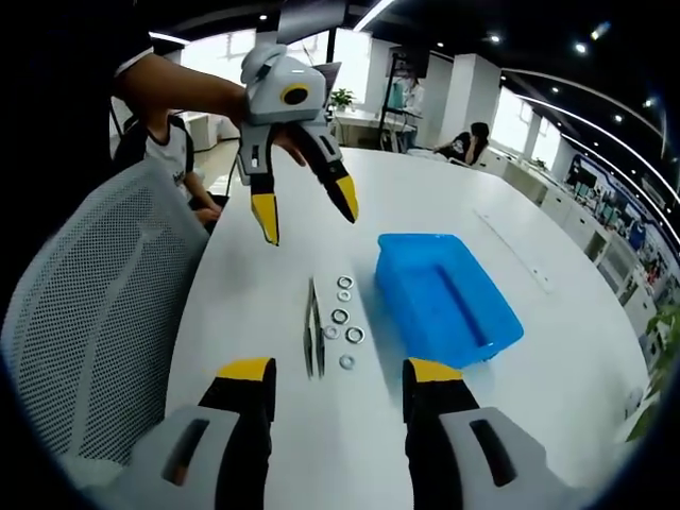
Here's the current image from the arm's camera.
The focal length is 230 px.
<question>Is it pixel (482, 375) or pixel (421, 143) that's farther from the camera?</question>
<answer>pixel (421, 143)</answer>
<question>Is it pixel (175, 279) or pixel (255, 201) that's farther from the camera?</question>
<answer>pixel (175, 279)</answer>
<question>Is it pixel (166, 198) or pixel (498, 379) that's farther from the camera?</question>
<answer>pixel (166, 198)</answer>
<question>From the camera, how far is pixel (354, 385)? A rough figure will do. Don't use digits.</question>
<answer>seventeen centimetres</answer>
